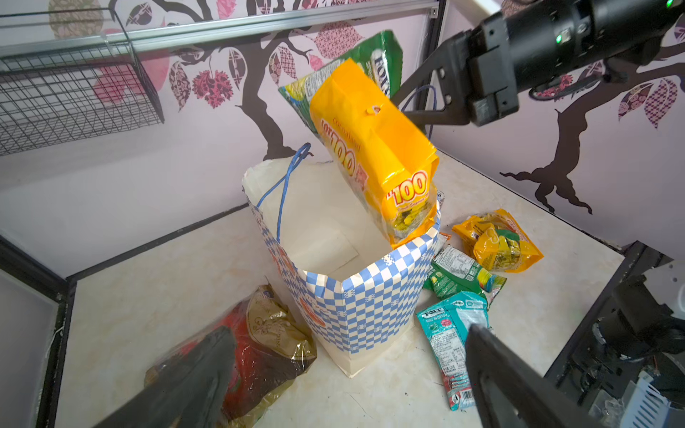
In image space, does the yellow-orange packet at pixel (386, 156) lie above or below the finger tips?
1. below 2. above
2
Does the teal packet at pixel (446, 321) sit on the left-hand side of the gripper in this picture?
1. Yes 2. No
2
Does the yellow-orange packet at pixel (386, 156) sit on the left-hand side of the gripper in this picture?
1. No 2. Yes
1
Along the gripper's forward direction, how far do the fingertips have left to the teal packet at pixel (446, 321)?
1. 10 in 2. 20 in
1
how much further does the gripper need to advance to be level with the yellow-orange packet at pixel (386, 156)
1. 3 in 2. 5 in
2
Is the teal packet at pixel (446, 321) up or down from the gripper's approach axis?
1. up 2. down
2
